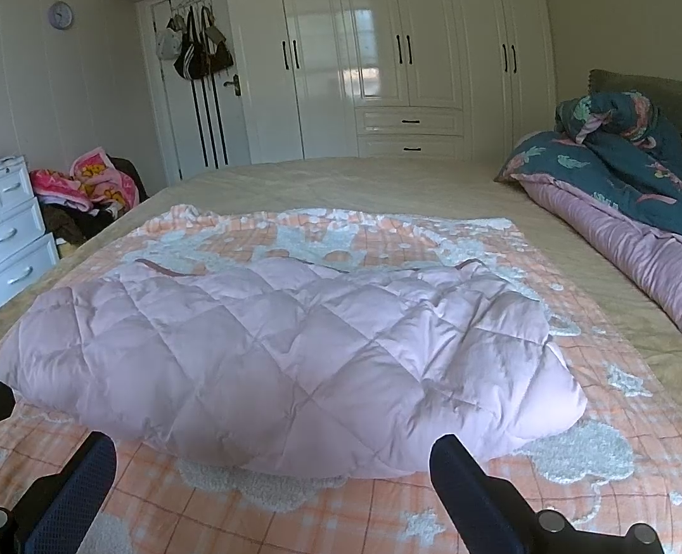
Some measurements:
the surface at x=419, y=293 camera depth ... 400 mm
the surface at x=419, y=293 to the surface at x=529, y=392 straight line ... 173 mm
Euclidean the surface at x=412, y=436–the surface at x=294, y=64 ... 2837 mm
